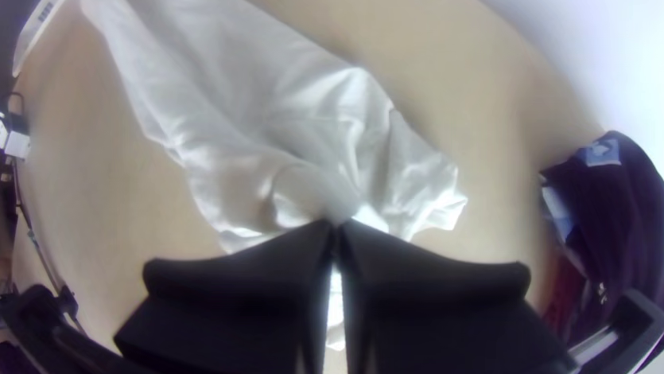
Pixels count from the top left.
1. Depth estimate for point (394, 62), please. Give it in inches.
Depth: 10.0 in.
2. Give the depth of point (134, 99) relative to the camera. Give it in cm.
25.6 cm, roughly.
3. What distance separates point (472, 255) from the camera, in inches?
The depth is 9.5 in.
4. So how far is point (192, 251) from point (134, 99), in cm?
Close to 19.5 cm.
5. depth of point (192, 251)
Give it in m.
The camera is 0.250 m from point (192, 251).
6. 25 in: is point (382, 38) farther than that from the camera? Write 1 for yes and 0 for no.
0
